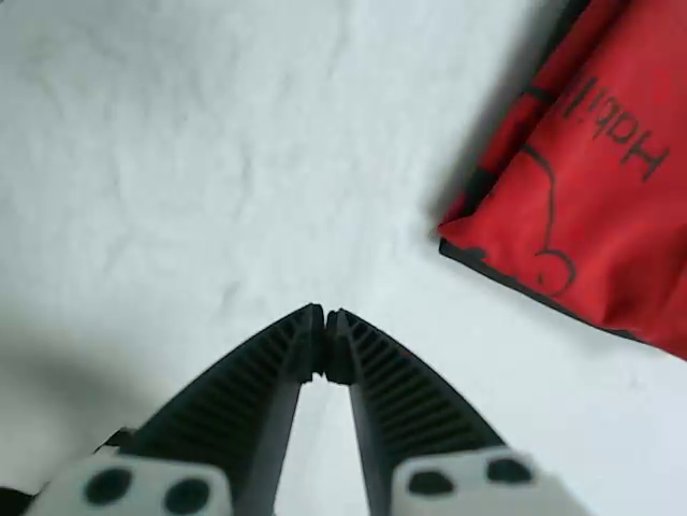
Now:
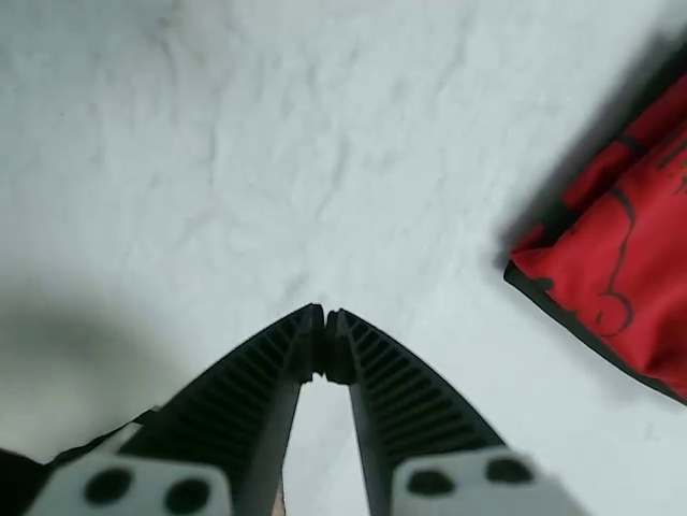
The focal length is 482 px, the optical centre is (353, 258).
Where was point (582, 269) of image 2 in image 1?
[509, 232]
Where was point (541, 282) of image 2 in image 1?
[473, 251]
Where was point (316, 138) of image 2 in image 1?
[218, 147]
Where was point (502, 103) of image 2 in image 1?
[402, 75]
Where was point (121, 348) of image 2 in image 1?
[80, 382]
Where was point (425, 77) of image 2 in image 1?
[315, 65]
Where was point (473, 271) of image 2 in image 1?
[408, 251]
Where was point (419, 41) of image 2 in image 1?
[300, 29]
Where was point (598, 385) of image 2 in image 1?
[564, 343]
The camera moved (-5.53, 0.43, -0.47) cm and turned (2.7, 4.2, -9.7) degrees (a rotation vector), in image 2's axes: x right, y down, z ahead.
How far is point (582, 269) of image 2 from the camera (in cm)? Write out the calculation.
Match in image 1: (509, 232)
Lens distortion: small
Corrected for the turn = (509, 232) rotated by (-2.7, -4.2, 9.7) degrees = (471, 278)
Disparity in x = 471 - 582 = -111 px
Pixels from centre = 471 - 353 = 118 px
Depth = (focal length * move right - pixels from centre * move ahead) / disparity = (482 * (-5.53) - 118 * (-0.47)) / (-111) = (-2665.46 - (-55.46)) / (-111) = -2610 / (-111) = 23.5 cm
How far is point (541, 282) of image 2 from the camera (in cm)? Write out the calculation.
Match in image 1: (473, 251)
Lens distortion: small
Corrected for the turn = (473, 251) rotated by (-2.7, -4.2, 9.7) degrees = (434, 291)
Disparity in x = 434 - 541 = -107 px
Pixels from centre = 434 - 353 = 81 px
Depth = (focal length * move right - pixels from centre * move ahead) / disparity = (482 * (-5.53) - 81 * (-0.47)) / (-107) = (-2665.46 - (-38.07)) / (-107) = -2627.39 / (-107) = 24.6 cm
